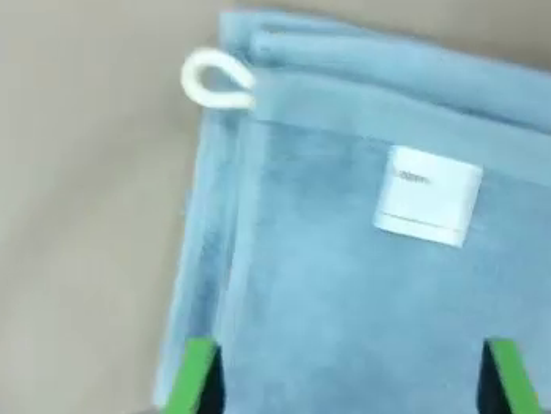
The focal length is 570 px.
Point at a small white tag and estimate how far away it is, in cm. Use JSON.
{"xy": [428, 190], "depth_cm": 20.9}
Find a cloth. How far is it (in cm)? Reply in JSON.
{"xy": [352, 324], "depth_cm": 22.1}
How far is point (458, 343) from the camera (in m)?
0.218
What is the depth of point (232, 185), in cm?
22.8
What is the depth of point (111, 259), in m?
0.248
